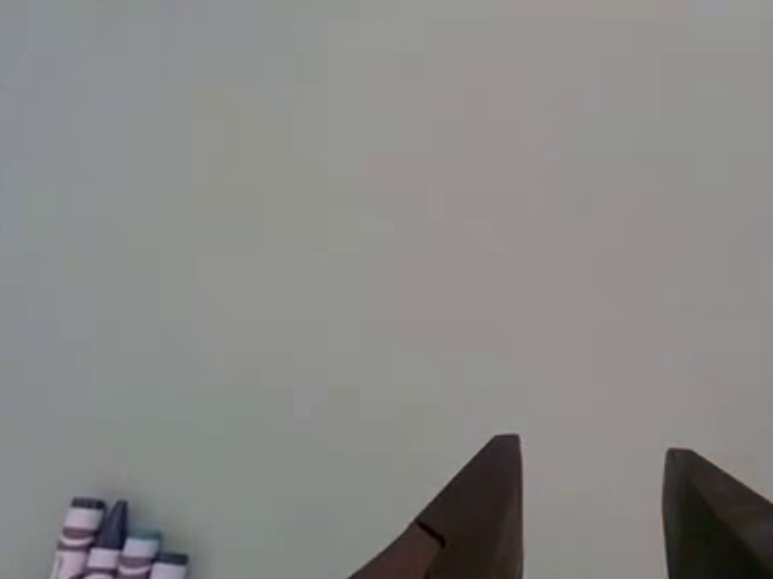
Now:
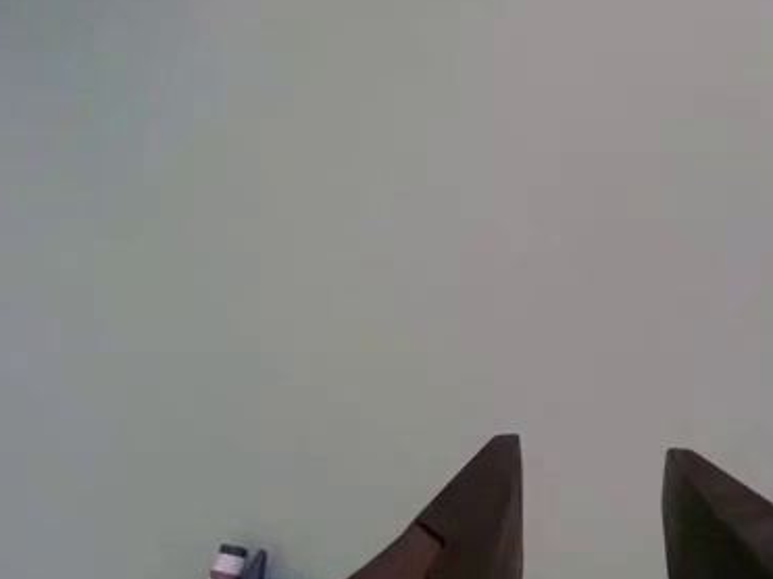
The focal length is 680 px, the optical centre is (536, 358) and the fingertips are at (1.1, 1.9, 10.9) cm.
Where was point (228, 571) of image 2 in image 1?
[83, 526]
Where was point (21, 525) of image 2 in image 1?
out of view
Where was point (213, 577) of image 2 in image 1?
[66, 534]
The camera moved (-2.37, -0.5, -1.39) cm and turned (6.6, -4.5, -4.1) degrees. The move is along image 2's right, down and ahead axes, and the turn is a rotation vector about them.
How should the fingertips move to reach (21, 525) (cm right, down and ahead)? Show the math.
Match in image 1: out of view, so can't triangulate
Estimated depth: about 20.1 cm
Right of the camera: about -15.5 cm
Down from the camera: about 5.0 cm
From the fingertips = (right, down, depth) - fingertips = (-15.5, 5.0, 20.1) - (1.1, 1.9, 10.9) = (-16.6, 3.1, 9.2) cm
Between the fingers? no
